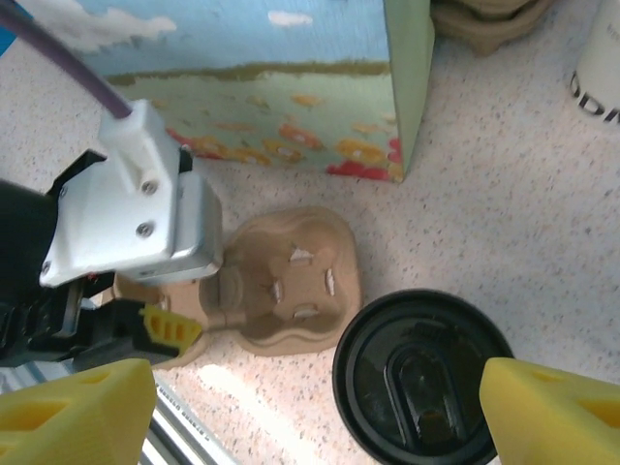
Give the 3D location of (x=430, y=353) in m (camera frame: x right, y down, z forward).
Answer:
(0.056, 0.055, 0.178)

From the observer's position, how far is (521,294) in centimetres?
26.6

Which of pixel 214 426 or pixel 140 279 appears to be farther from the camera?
pixel 214 426

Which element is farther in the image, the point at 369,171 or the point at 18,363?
the point at 369,171

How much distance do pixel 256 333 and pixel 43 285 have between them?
0.146 m

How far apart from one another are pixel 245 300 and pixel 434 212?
162mm

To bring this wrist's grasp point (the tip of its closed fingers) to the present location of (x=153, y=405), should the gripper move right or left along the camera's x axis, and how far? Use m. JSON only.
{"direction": "left", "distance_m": 0.041}

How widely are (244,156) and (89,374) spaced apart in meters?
0.283

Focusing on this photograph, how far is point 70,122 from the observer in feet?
1.468

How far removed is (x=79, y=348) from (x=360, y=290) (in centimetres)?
16.4

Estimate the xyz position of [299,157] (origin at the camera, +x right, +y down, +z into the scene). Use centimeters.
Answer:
(-1.0, -6.6, 31.8)

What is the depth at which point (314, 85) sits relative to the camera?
0.696 ft

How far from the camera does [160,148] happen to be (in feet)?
0.500

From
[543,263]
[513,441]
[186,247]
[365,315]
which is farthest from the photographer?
[543,263]

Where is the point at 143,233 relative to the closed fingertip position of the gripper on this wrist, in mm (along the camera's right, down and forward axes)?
(-68, -36, 58)

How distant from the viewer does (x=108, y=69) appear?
25.3 cm

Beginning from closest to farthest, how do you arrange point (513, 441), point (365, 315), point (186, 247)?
point (513, 441) → point (186, 247) → point (365, 315)

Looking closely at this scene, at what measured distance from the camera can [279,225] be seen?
28.6 cm

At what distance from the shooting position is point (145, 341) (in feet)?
0.625

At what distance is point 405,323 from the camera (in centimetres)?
18.5

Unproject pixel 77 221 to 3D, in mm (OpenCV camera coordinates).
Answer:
(-103, -7, 165)

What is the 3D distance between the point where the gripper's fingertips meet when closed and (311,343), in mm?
166

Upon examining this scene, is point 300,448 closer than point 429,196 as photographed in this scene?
Yes

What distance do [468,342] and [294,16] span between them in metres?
0.166

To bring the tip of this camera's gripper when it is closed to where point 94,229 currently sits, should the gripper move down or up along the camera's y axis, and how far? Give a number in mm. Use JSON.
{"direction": "up", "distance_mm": 38}

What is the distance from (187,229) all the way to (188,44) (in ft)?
0.381

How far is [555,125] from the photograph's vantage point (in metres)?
0.292
